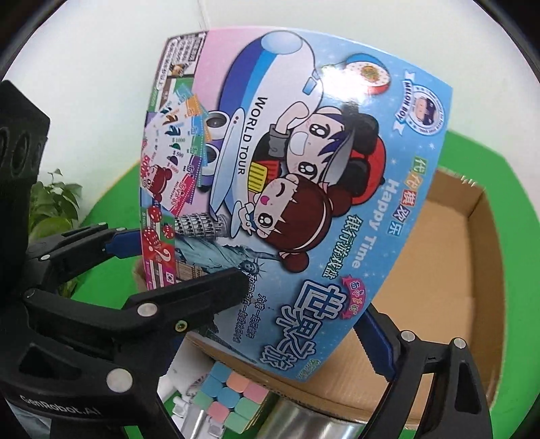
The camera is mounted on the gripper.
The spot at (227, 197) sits 8.8 cm from the camera.
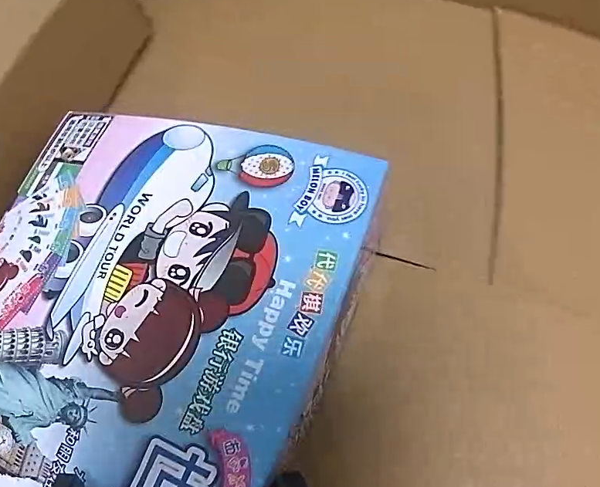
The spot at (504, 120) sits 20.3 cm from the camera.
